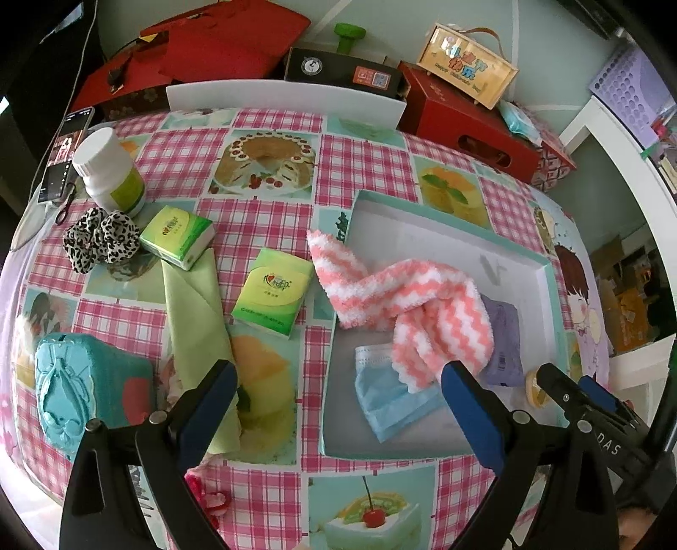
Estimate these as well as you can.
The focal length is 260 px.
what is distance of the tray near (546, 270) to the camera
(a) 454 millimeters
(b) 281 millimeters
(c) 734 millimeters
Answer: b
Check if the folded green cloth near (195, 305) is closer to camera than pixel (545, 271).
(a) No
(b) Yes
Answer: b
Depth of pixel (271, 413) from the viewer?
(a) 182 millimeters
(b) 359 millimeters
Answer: a
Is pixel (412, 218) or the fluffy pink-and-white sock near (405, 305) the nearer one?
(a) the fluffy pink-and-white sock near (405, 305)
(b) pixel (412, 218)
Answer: a
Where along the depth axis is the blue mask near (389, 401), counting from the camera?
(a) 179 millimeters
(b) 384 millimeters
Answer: a
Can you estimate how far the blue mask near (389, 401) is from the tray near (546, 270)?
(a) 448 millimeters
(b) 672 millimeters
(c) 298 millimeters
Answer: c
